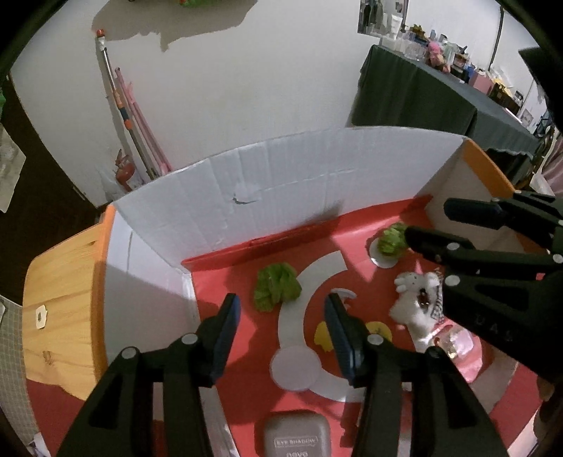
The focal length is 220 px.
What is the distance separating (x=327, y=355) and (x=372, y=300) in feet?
0.201

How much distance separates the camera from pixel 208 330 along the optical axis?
3.36 inches

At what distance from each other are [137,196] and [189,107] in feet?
3.281

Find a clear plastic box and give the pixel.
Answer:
(454, 346)

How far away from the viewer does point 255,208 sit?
148mm

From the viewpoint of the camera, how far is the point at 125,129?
75.4 cm

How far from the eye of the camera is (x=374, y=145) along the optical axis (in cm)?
12.2

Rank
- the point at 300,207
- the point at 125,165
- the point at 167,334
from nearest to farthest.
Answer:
the point at 167,334 < the point at 300,207 < the point at 125,165

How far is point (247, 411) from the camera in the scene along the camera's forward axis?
0.133 m

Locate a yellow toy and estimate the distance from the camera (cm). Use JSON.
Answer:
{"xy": [321, 338], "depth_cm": 15.3}

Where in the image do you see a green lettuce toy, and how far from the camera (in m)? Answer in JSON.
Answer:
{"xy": [276, 287], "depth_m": 0.168}

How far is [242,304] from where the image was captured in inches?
6.94

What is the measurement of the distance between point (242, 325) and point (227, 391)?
0.059 metres

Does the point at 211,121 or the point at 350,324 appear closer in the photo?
the point at 350,324

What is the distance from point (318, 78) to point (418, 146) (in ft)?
3.374

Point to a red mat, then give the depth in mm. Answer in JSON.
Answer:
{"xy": [358, 225], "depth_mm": 198}

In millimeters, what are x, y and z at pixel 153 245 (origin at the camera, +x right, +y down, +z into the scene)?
(-93, 1, 139)

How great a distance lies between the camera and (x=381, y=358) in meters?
0.065

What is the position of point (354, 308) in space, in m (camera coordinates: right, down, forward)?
(0.061, 0.054, 0.170)

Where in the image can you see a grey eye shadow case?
(297, 435)

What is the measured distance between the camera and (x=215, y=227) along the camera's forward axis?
0.496ft

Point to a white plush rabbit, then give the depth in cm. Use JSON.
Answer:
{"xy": [415, 298], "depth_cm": 15.8}

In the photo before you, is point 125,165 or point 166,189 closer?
point 166,189
